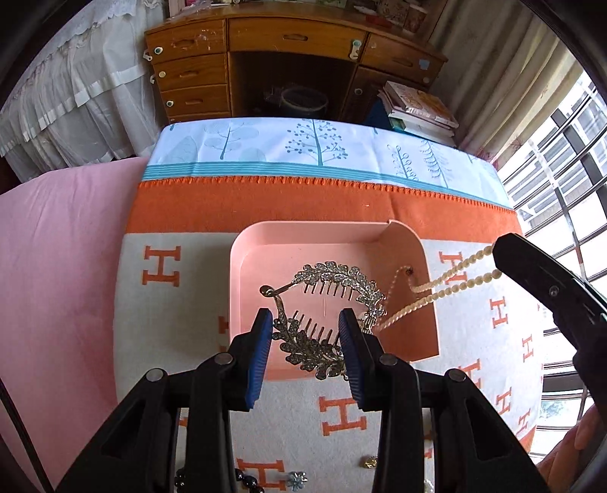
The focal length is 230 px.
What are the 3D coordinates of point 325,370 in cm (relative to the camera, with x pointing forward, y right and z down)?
(12.8, 1.4, 6.8)

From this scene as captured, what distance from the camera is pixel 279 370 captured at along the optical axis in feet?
0.60

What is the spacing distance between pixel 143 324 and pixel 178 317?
1.71 inches

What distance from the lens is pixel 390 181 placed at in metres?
0.29

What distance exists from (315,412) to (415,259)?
17.5 centimetres

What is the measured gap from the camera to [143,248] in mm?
214

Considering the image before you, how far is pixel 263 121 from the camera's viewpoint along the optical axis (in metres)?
0.30

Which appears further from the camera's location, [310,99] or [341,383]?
[310,99]

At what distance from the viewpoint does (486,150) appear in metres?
0.49

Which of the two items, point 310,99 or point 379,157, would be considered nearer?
point 379,157

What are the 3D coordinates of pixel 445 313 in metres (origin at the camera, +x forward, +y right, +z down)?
(0.232, 0.169, 0.067)

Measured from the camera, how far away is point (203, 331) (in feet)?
0.65

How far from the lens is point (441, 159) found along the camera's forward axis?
32.8 centimetres

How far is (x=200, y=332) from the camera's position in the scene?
19.7 cm

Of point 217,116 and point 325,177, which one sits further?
point 217,116

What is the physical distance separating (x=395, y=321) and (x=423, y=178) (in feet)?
0.72

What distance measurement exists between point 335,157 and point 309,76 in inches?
38.75
